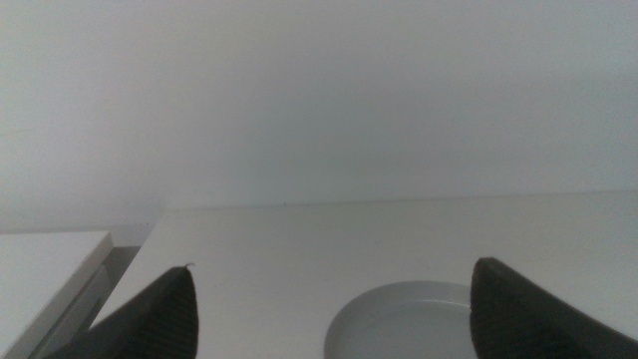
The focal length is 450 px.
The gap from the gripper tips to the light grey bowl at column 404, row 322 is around 316 millimetres.
